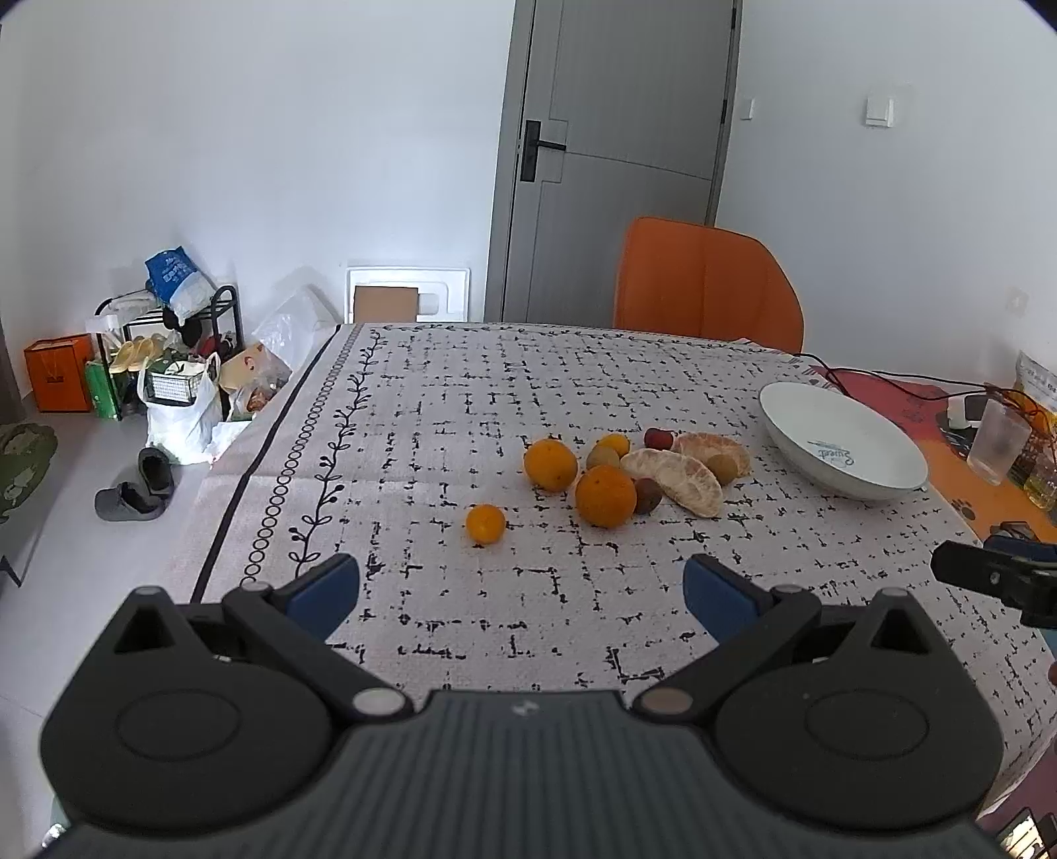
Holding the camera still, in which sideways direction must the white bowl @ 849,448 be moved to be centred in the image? left
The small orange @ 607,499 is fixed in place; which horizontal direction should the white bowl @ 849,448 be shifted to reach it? left
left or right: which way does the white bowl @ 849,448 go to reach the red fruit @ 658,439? left
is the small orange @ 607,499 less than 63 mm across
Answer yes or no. Yes.
